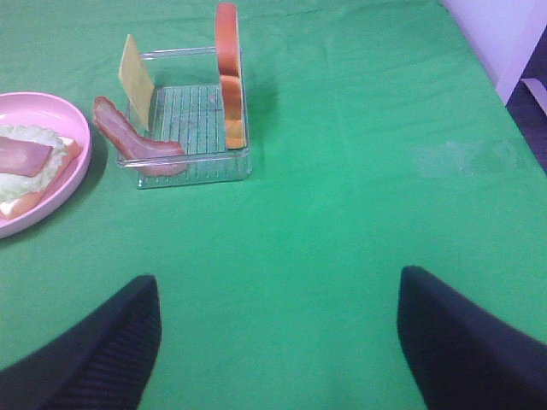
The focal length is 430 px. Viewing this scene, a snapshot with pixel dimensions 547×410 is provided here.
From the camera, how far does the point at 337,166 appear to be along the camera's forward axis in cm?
46.9

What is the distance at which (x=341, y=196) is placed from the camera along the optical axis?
0.44 m

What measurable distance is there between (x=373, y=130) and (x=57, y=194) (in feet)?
1.14

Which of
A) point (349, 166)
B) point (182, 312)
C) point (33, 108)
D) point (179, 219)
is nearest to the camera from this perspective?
point (182, 312)

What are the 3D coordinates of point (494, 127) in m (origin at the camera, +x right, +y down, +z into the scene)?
(0.256, -0.072, 0.500)

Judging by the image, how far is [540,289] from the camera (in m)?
0.37

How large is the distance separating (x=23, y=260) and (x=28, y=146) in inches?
4.98

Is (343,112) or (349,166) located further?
(343,112)

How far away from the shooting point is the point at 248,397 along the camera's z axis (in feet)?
1.06

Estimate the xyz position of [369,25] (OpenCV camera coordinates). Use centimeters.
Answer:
(14.5, -24.8, 64.8)

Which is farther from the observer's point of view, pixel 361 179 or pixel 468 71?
pixel 468 71

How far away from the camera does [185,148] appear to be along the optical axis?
493 mm

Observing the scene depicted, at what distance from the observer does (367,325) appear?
35.6cm

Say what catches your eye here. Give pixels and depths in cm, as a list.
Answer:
- bread [227, 76]: 41.4 cm

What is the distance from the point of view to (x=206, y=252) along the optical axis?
404 mm

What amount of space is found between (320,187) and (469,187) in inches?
6.01

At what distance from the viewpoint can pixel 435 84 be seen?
55.3 cm

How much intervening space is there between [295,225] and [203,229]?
3.56 inches
